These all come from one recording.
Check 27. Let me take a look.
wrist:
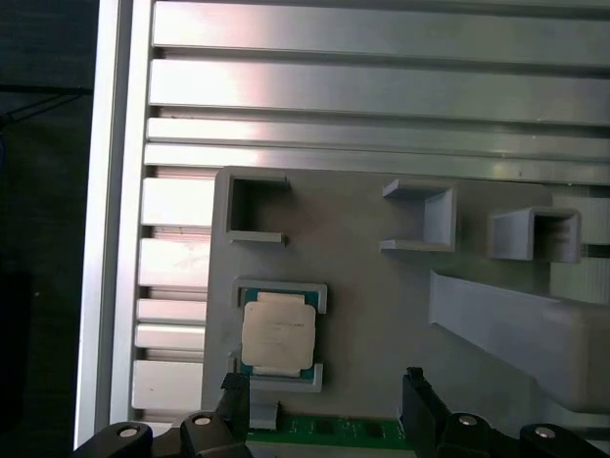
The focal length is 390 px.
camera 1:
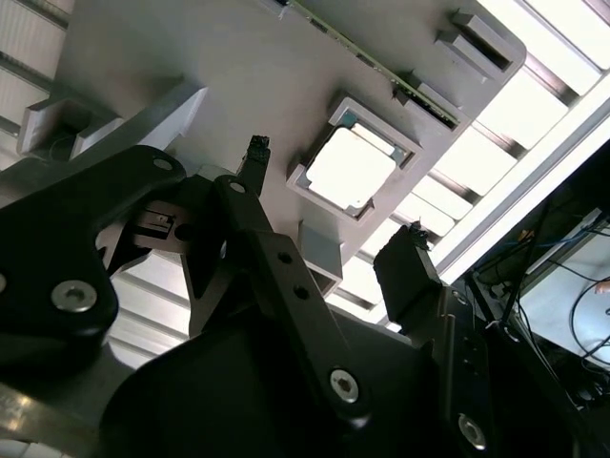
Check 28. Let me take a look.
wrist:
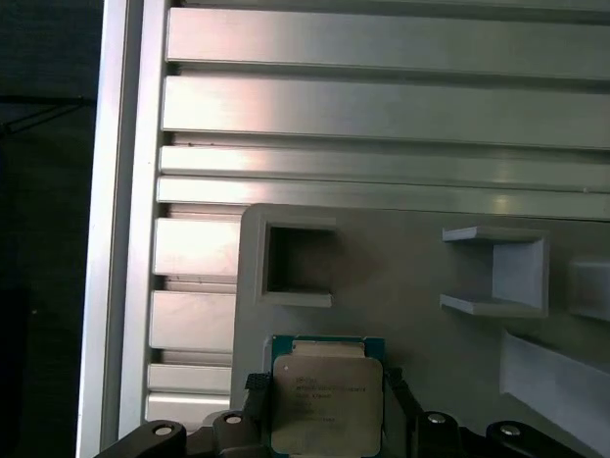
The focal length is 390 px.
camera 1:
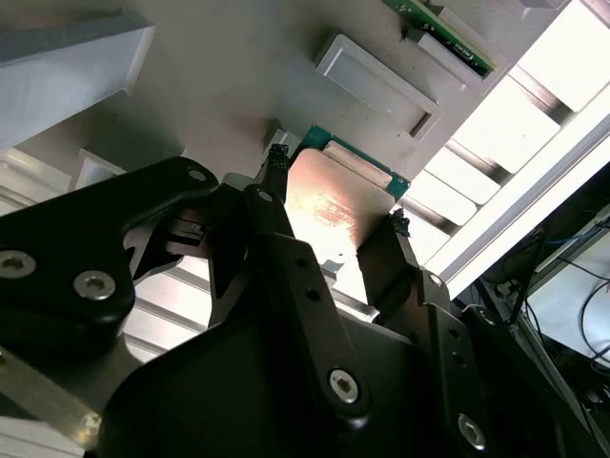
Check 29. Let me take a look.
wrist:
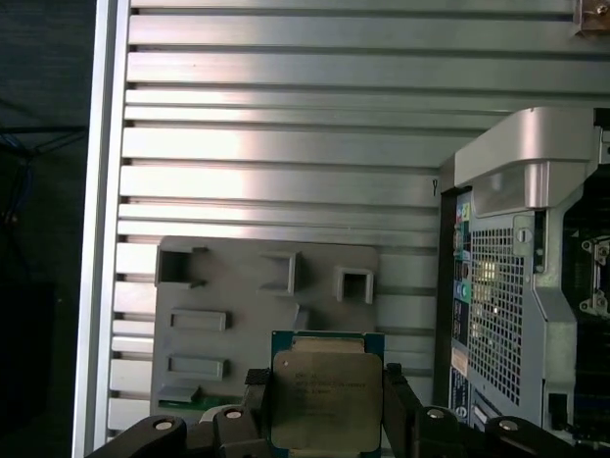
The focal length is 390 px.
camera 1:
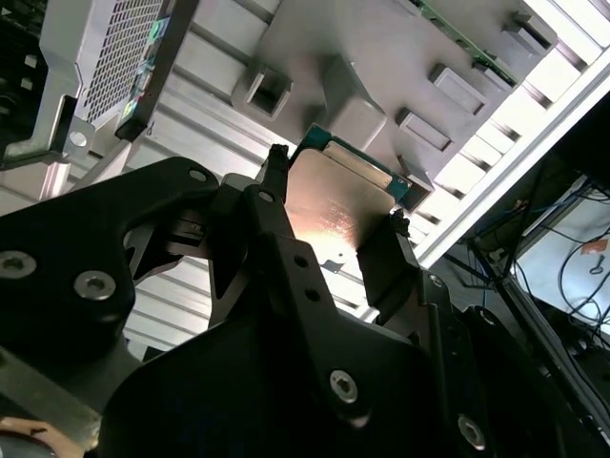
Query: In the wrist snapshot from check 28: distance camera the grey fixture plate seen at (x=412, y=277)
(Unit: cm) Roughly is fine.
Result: In camera coordinates, the grey fixture plate seen at (x=412, y=277) has a depth of 21 cm.
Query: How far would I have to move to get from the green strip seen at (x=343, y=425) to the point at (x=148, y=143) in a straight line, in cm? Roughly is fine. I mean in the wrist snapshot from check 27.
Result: Straight-line distance, the green strip seen at (x=343, y=425) to the point at (x=148, y=143): 22 cm.
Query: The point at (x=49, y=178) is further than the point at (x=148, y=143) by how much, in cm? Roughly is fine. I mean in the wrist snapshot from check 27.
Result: The distance from the camera to the point at (x=49, y=178) minus the distance to the point at (x=148, y=143) comes out to 86 cm.
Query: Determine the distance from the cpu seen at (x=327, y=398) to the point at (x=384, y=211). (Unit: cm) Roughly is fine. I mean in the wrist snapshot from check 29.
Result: Measured in 3D, the distance from the cpu seen at (x=327, y=398) to the point at (x=384, y=211) is 26 cm.
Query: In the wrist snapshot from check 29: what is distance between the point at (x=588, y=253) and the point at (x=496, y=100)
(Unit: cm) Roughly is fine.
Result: In the real scene, the point at (x=588, y=253) and the point at (x=496, y=100) are separated by 17 cm, point to point.
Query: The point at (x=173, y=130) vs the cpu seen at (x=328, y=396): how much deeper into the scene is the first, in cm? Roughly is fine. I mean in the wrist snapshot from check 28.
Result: Taking the cpu seen at (x=328, y=396) as the reference, the point at (x=173, y=130) is farther away by 8 cm.
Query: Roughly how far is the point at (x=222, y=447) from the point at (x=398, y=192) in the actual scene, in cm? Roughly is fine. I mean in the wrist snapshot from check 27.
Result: distance from the point at (x=222, y=447) to the point at (x=398, y=192) is roughly 17 cm
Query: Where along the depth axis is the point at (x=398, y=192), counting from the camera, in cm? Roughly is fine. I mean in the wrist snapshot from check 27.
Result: The range from the camera to the point at (x=398, y=192) is 23 cm.
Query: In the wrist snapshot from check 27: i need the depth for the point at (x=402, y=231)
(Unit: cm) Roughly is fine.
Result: The point at (x=402, y=231) sits 25 cm from the camera.
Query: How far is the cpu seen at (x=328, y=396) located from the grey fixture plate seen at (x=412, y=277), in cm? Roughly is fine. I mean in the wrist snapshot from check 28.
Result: Going straight from the cpu seen at (x=328, y=396) to the grey fixture plate seen at (x=412, y=277) covers 9 cm.
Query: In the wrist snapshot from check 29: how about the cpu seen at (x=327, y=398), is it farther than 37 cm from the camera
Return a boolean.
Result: false
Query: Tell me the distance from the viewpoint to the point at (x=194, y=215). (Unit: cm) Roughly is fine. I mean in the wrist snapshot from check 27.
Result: Relative to the camera, the point at (x=194, y=215) sits at a depth of 26 cm.
